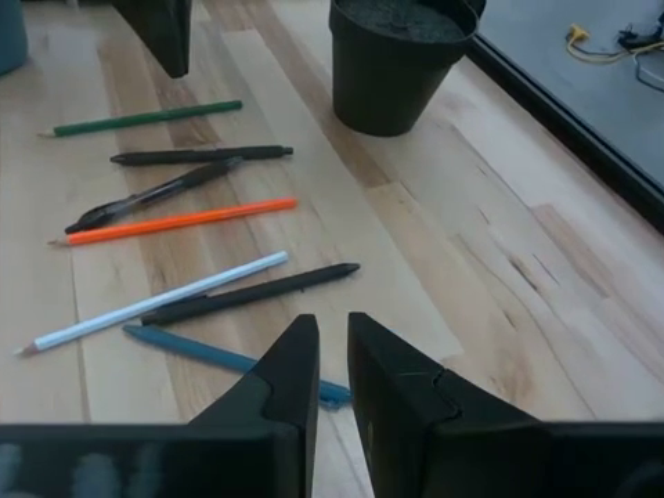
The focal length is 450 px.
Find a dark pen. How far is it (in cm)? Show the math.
Pixel: (114, 209)
Edges: (65, 231), (238, 158)
Size in the image = √((238 - 65)² + (231 - 158)²) = 188 px
Actual size ≈ 14.1 cm
Distance from the camera = focal length · actual size / size in the image = 450 · 14.1 / 188 = 33.8 cm
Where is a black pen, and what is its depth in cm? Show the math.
Pixel: (184, 310)
Edges: (142, 320), (358, 266)
Size in the image = √((358 - 142)² + (320 - 266)²) = 223 px
Actual size ≈ 14.5 cm
Distance from the camera = focal length · actual size / size in the image = 450 · 14.5 / 223 = 29.3 cm
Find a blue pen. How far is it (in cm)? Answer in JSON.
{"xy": [335, 396], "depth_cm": 25.3}
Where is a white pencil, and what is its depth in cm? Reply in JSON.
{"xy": [49, 340], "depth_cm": 25.5}
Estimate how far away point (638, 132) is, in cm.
213.8
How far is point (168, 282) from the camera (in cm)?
29.3
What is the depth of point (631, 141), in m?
2.08
